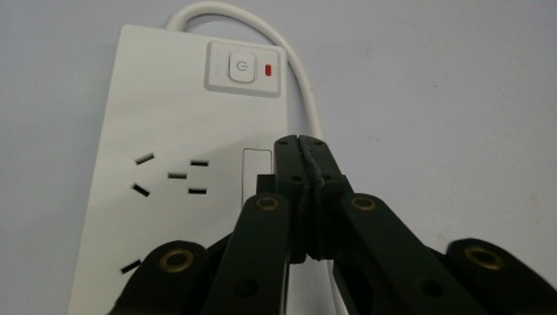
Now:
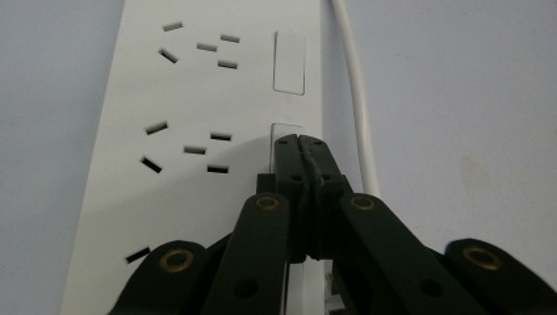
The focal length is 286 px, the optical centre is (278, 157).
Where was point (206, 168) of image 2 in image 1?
moved
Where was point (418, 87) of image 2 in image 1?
[390, 169]
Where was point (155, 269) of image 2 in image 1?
on the gripper
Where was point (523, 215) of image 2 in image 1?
hidden
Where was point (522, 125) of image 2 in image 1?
[496, 195]
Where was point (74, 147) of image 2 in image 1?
[56, 274]
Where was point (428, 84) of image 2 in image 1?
[401, 164]
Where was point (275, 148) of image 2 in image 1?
on the gripper
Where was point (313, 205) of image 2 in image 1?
on the gripper
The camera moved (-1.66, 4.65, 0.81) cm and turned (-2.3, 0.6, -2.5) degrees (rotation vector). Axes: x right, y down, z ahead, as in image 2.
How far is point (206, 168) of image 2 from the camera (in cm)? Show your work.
Same point in image 1: it moved, so can't triangulate
Depth ≈ 10.7 cm
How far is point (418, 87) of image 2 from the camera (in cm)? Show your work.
Same point in image 1: (390, 169)
Lens distortion: small
Without the rotation = (390, 169) rotated by (2.3, -0.6, 2.5) degrees = (386, 162)
Disparity in y = 162 - 87 = 75 px
Pixels from centre = 162 - 157 = 5 px
Depth = (focal length × move down - pixels from centre × move ahead) / disparity = (286 × 4.65 - 5 × 0.81) / 75 = (1329.9 - 4.05) / 75 = 1325.85 / 75 = 17.7 cm
